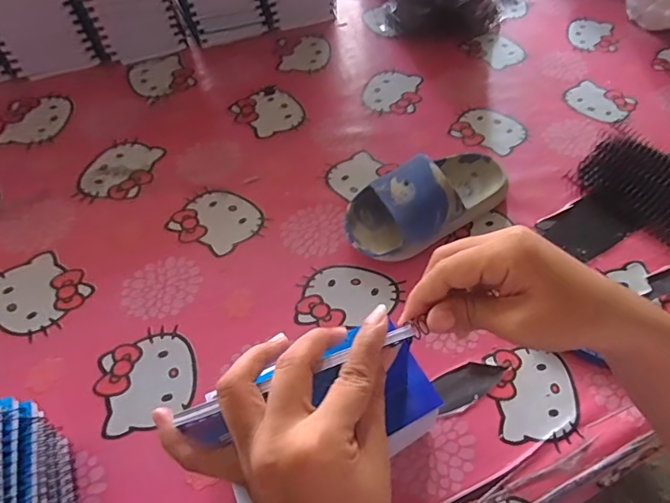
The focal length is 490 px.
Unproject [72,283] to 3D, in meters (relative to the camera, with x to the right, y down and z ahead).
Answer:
(-0.228, 0.029, 0.475)

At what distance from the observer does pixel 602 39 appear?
0.660 meters

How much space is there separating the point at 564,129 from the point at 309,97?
308mm

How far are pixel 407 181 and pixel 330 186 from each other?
103 mm

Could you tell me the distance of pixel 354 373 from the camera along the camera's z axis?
249 mm

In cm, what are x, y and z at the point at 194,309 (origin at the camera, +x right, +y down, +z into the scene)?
(-11.8, 5.1, 44.8)

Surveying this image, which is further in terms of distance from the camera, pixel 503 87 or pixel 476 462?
pixel 503 87

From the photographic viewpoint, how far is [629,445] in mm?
342

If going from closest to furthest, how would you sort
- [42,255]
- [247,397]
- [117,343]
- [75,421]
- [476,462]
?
[247,397] → [476,462] → [75,421] → [117,343] → [42,255]

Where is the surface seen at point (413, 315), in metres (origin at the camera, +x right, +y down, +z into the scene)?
(0.046, 0.037, 0.278)

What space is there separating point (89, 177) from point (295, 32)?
0.337 metres

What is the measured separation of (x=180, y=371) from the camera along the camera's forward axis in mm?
415

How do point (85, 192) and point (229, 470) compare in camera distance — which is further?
point (85, 192)

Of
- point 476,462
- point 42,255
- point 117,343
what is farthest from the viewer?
point 42,255

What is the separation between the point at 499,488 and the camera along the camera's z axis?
335 mm

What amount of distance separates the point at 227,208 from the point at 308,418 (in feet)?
1.051

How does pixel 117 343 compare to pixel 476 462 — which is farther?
pixel 117 343

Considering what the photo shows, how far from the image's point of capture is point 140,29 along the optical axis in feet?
2.114

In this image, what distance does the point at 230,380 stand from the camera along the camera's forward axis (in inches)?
9.79

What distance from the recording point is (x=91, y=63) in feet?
2.184

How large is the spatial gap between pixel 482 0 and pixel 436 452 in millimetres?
560

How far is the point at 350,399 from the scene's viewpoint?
23.8cm

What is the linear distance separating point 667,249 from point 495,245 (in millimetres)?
304
